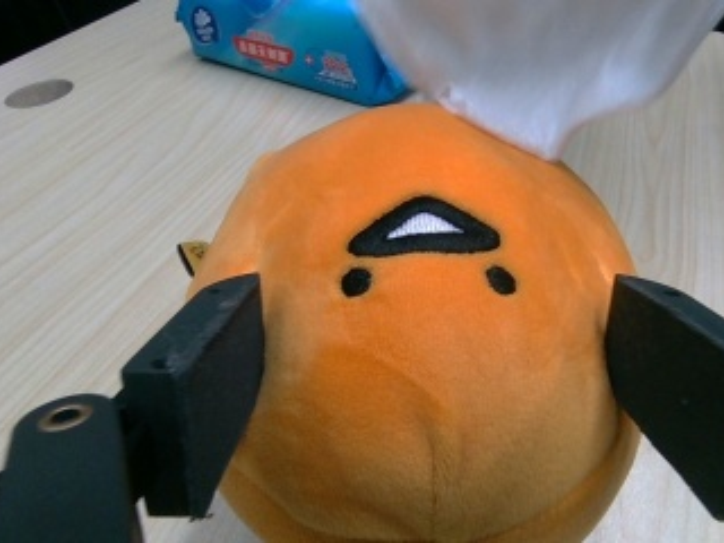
distance camera the tissue at (546,69)
[1] 1.3 in
[2] 4.8 in
[3] 2.5 in
2
distance camera the surface at (408,347)
[1] 3.1 in
[2] 1.4 in
[3] 1.0 in
[4] 2.1 in
1
distance camera the surface at (342,59)
[1] 12.8 in
[2] 26.9 in
1
